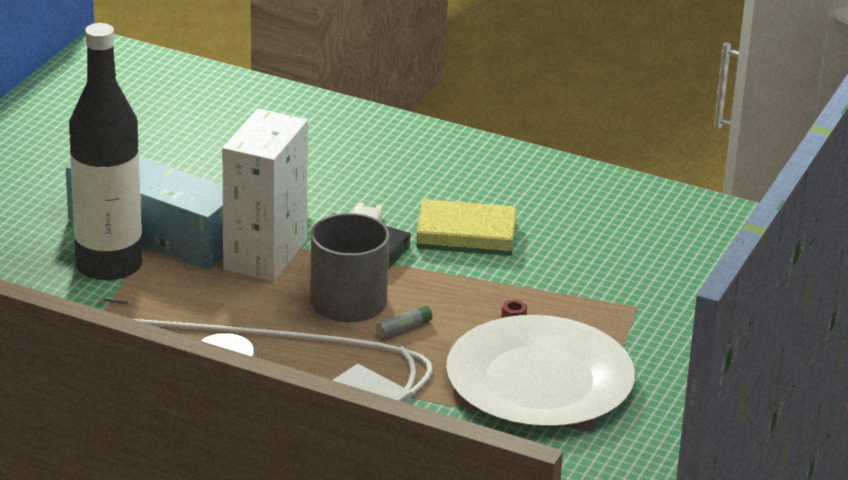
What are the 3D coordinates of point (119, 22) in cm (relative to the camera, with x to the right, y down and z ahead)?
(-56.6, -40.4, 468.1)

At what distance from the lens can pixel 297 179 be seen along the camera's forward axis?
9.404ft

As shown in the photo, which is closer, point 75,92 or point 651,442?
point 651,442

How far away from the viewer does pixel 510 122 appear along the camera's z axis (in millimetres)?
4418

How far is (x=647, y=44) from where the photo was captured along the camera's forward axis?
4.68 m

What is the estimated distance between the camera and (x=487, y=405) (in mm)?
2660

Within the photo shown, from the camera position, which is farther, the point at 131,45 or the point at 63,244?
the point at 131,45

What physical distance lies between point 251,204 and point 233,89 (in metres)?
0.45

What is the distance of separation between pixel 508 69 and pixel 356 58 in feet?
1.68

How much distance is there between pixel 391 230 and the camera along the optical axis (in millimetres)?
2930

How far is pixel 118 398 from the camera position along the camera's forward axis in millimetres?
2233

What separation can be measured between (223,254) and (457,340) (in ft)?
1.00

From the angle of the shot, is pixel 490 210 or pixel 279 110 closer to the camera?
pixel 490 210

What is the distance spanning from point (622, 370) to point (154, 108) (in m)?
0.79

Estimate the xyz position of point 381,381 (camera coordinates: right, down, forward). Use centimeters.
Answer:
(-4.4, 14.6, 260.7)

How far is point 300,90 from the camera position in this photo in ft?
10.64

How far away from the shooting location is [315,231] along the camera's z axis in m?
2.81

